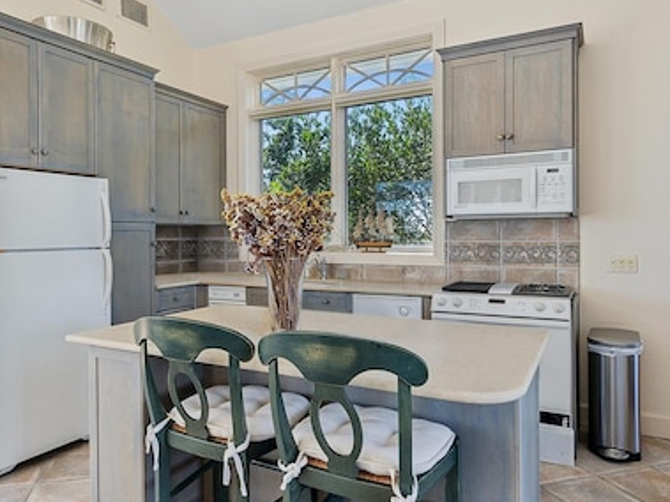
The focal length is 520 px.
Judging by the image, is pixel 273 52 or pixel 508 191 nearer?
pixel 508 191

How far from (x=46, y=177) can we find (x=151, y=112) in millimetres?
1147

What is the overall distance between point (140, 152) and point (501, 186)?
255cm

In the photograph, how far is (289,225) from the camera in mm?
1802

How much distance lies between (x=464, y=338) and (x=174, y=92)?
3.46 m

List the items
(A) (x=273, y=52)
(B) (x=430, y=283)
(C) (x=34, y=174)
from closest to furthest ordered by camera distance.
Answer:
(C) (x=34, y=174) < (B) (x=430, y=283) < (A) (x=273, y=52)

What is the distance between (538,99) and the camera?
11.1ft

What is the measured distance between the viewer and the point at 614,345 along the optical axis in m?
3.08

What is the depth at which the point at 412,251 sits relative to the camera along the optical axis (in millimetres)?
4271

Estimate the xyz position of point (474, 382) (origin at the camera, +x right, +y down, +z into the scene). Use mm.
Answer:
(367, 349, 1411)

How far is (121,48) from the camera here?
433cm

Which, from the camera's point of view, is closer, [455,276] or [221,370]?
[221,370]

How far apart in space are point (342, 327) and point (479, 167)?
6.25ft

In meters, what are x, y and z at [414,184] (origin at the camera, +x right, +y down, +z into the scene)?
(0.64, -0.54, 4.26)

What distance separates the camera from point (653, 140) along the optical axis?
3414 millimetres

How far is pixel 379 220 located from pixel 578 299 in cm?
161

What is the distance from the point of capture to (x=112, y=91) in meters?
3.46

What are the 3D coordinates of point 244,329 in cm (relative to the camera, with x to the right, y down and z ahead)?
(-37, 31, 207)

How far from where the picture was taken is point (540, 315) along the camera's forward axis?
3.12m

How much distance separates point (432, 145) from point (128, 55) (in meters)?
2.76

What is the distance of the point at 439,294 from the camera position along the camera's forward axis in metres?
3.39

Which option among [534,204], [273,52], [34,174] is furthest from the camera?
[273,52]

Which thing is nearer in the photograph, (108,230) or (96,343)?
(96,343)
